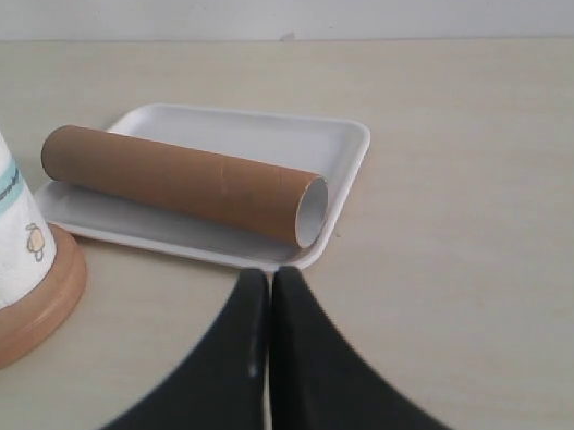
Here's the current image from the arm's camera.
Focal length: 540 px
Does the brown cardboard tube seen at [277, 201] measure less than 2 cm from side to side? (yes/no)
no
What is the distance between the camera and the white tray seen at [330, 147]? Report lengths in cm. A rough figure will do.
Its depth is about 49 cm.
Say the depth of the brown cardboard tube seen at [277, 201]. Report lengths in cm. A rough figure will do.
That's 35 cm.
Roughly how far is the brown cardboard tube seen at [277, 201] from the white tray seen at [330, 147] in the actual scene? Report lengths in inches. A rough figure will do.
About 6 in.
